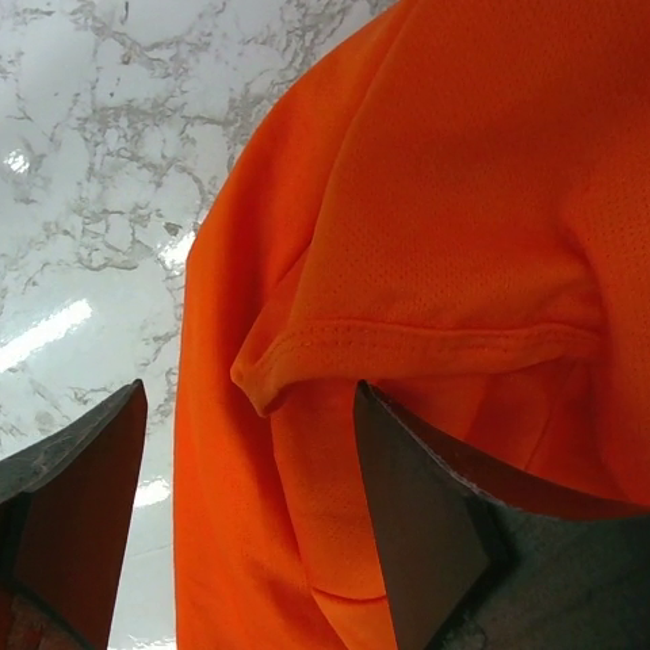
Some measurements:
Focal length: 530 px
Operator: How far should you strafe to line up with the orange shirt seen at column 451, row 224? Reply in plain English.
Robot: Roughly 5.0 centimeters right for the orange shirt seen at column 451, row 224.
Operator: Estimate how much forward motion is left before the fingertips come level with the orange shirt seen at column 451, row 224. Tell me briefly.
Robot: Around 2.0 centimeters to go.
